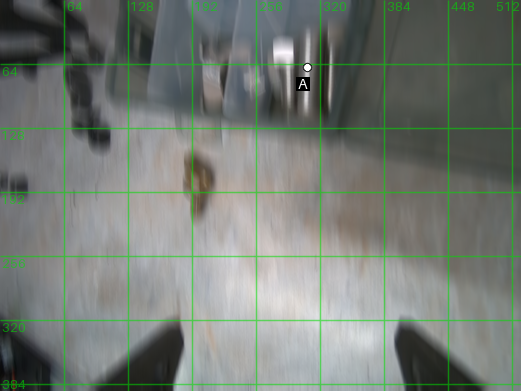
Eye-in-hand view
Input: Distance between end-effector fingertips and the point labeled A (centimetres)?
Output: ~13.6 cm
